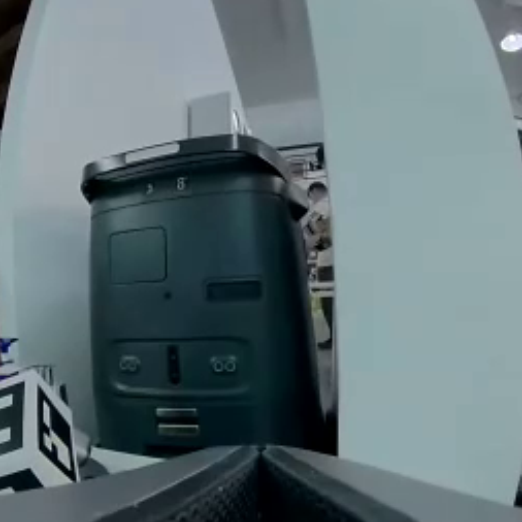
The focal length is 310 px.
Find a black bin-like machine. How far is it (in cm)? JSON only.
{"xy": [205, 355], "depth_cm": 66.8}
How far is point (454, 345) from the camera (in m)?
0.277
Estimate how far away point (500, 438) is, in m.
0.271
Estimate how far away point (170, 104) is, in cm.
157.1
